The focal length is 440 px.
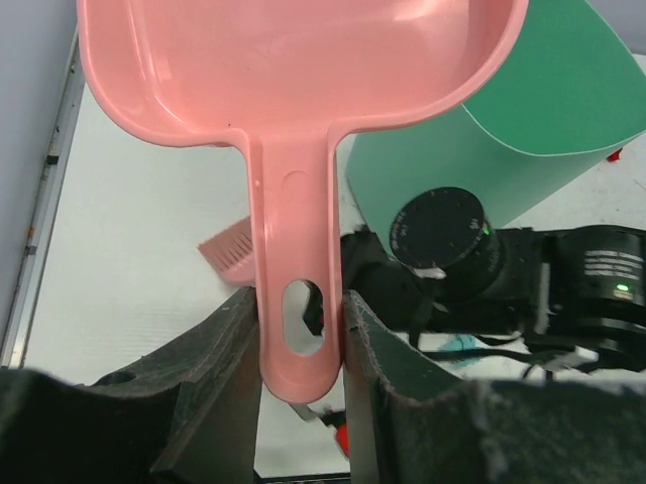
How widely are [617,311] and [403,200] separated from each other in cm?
25.4

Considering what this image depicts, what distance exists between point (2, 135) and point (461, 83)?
506 millimetres

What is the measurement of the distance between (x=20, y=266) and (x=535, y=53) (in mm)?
637

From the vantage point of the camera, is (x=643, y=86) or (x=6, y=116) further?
(x=6, y=116)

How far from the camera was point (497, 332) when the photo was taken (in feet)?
0.934

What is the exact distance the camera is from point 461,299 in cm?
27.1

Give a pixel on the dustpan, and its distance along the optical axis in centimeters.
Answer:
(296, 81), 16.2 centimeters

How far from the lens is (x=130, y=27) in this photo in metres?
0.159

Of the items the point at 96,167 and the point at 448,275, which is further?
the point at 96,167

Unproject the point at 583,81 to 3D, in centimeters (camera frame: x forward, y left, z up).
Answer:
(44.6, -26.5, 16.3)

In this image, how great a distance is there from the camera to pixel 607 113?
16.76 inches

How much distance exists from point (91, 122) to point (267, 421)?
0.434 m

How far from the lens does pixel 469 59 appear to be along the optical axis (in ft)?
0.459

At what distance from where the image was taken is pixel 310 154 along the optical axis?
0.132m

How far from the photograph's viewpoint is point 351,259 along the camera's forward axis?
346 millimetres

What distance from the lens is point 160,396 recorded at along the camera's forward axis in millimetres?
55

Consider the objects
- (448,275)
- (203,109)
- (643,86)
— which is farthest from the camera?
(643,86)

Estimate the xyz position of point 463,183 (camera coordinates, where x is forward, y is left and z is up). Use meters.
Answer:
(0.382, -0.122, 0.051)
